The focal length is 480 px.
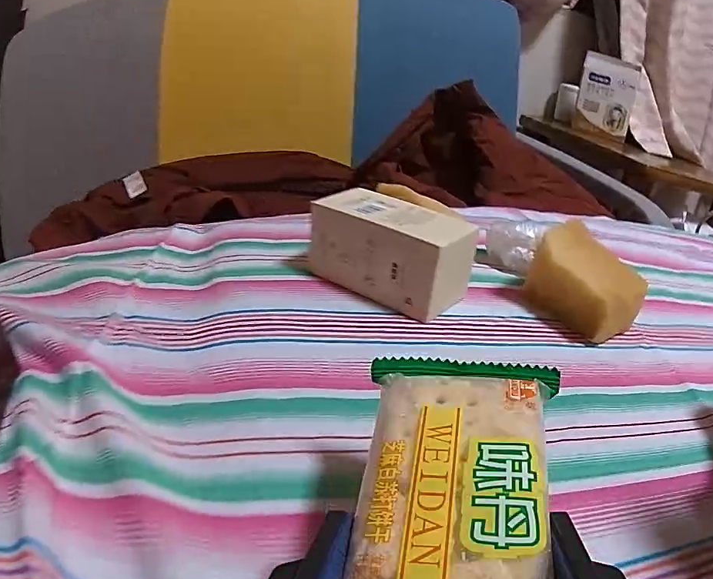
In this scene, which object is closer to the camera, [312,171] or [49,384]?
[49,384]

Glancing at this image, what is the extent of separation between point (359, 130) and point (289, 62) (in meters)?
0.203

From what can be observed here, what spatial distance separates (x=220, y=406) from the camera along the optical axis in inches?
8.17

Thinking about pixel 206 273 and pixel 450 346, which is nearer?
pixel 450 346

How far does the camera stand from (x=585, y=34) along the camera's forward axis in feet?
3.964

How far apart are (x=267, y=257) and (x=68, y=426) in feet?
0.636

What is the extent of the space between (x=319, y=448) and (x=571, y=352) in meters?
0.166

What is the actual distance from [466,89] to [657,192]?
0.602 metres

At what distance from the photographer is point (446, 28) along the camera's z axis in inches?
35.65

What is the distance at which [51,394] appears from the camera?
0.203 m

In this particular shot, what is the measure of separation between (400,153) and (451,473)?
74.8 cm

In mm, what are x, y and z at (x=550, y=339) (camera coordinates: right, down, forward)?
(119, 29, 273)

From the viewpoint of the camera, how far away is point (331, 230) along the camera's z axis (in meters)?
0.301

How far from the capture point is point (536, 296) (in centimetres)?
31.1

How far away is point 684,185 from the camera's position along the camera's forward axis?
0.897 meters

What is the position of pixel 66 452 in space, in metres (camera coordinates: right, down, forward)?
(-0.132, 0.061, 0.173)

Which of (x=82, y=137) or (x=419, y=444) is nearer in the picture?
(x=419, y=444)

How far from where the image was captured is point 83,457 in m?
0.171

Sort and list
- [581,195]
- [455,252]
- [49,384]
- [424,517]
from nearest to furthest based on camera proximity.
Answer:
1. [424,517]
2. [49,384]
3. [455,252]
4. [581,195]

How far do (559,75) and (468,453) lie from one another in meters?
1.494

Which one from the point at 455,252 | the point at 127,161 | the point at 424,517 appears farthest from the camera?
the point at 127,161

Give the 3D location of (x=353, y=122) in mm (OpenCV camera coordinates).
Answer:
(-18, -338, 912)

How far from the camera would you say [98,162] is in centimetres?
81.2
